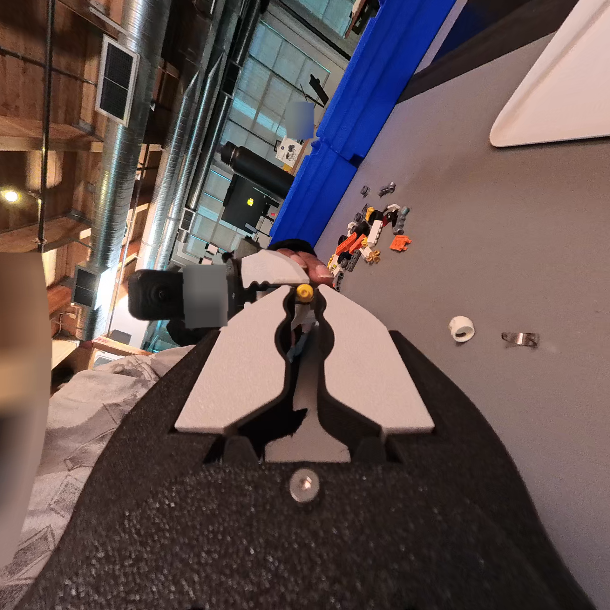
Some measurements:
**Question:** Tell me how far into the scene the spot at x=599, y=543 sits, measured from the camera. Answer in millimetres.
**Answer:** 86

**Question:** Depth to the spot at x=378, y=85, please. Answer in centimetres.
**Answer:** 47.2

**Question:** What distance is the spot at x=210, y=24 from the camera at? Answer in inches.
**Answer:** 167.4

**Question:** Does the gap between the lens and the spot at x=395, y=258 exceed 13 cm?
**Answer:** yes

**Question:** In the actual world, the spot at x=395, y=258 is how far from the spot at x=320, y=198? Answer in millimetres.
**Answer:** 360

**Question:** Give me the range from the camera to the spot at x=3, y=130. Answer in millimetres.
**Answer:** 2287

